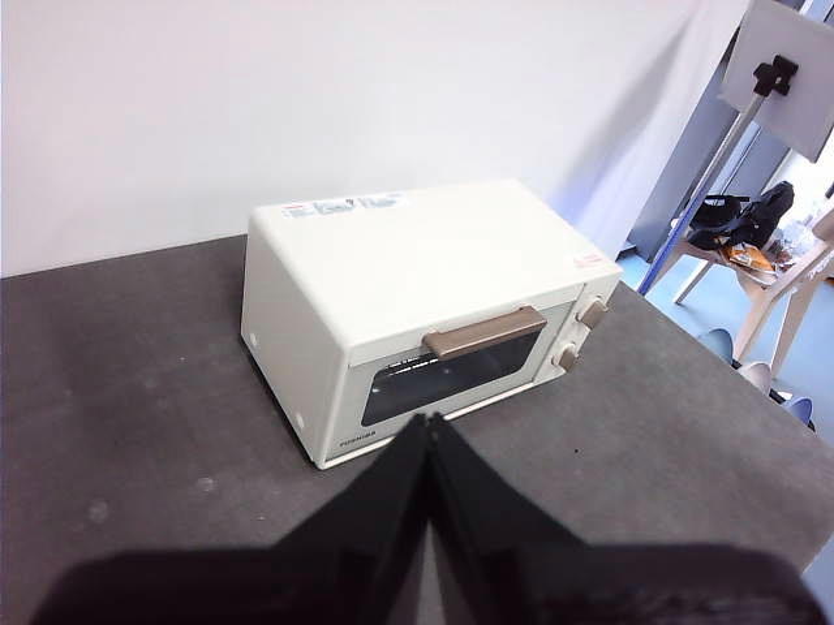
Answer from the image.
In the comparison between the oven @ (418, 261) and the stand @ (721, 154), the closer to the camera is the oven.
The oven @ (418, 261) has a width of 26.9 cm.
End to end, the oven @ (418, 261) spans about 39.5 cm.
